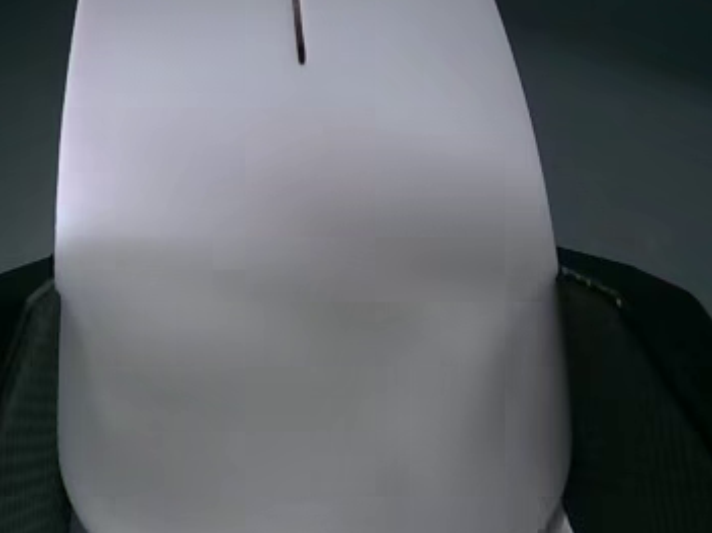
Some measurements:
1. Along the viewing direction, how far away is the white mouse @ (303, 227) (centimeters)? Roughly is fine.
8 centimeters
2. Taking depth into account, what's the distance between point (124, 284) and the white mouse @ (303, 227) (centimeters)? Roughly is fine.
2 centimeters
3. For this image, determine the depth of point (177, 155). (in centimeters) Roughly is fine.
9 centimeters
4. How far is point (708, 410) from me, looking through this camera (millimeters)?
69 millimeters
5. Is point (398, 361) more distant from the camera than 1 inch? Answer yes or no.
yes
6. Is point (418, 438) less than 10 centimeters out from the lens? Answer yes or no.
yes
